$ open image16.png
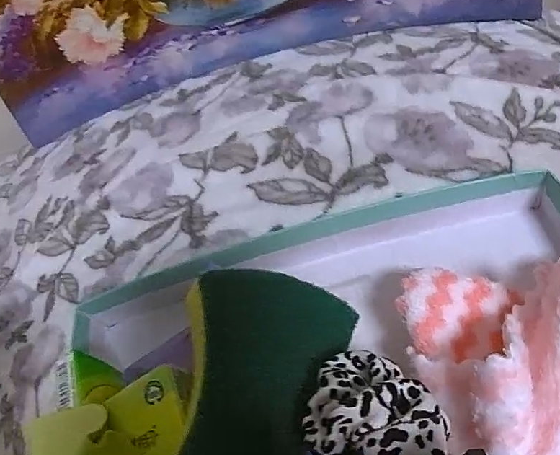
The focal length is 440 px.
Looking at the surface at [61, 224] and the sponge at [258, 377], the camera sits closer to the sponge at [258, 377].
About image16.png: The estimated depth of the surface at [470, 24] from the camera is 380 mm.
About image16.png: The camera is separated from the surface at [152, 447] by 174 mm.
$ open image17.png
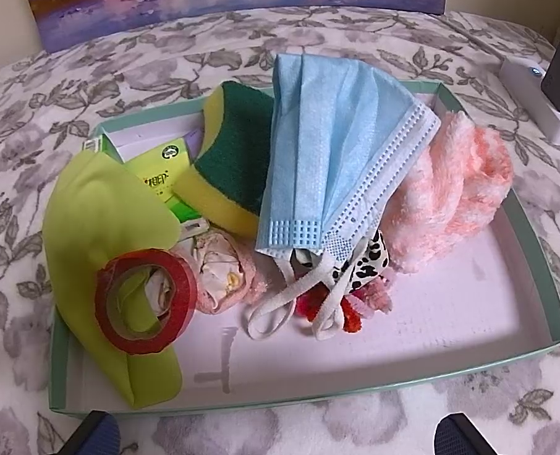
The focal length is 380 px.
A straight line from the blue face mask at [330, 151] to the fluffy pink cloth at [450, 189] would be 99 mm long.
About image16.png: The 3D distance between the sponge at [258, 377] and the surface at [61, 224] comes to 301 mm.
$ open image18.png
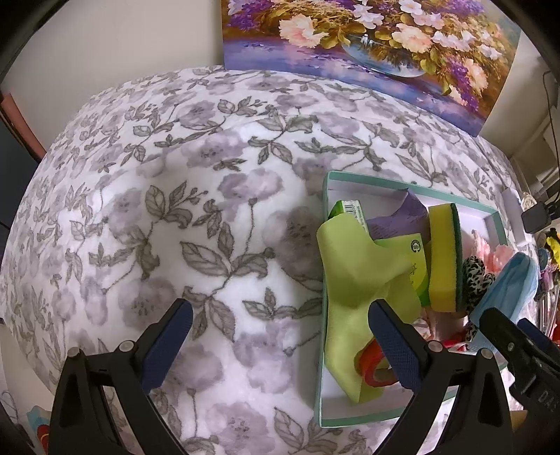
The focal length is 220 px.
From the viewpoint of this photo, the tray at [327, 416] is 146 mm away.
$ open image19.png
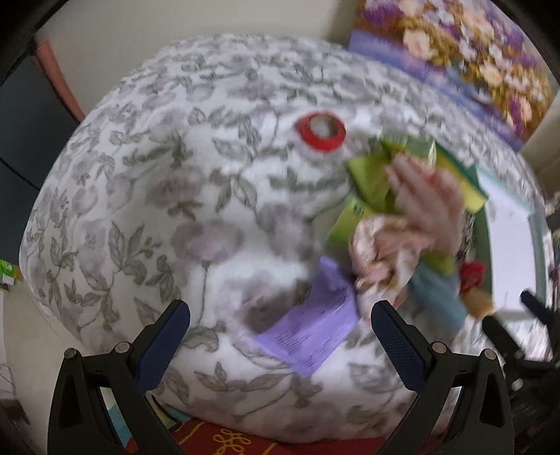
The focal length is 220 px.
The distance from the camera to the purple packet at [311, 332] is 150 mm.
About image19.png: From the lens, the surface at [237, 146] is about 229 mm away.
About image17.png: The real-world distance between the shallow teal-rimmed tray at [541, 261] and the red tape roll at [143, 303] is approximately 239 mm.
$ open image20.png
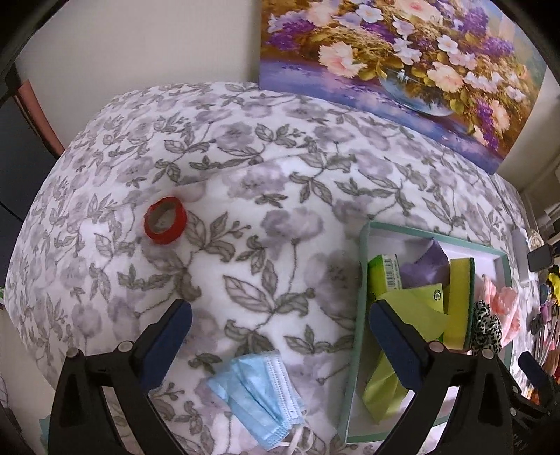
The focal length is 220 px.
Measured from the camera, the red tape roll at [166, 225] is 239 mm away.
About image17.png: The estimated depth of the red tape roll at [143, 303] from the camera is 196 mm.
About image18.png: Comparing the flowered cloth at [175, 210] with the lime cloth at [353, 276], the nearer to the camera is the lime cloth.
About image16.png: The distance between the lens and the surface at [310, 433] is 146 mm.
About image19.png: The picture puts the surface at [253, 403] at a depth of 152 mm.
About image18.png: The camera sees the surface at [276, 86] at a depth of 307 mm.
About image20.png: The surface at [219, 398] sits 167 mm from the camera.
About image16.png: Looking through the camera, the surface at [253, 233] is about 287 mm away.
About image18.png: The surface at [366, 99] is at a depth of 303 mm.
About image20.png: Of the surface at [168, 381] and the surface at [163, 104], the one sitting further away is the surface at [163, 104].
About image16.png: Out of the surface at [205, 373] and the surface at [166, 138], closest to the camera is the surface at [205, 373].
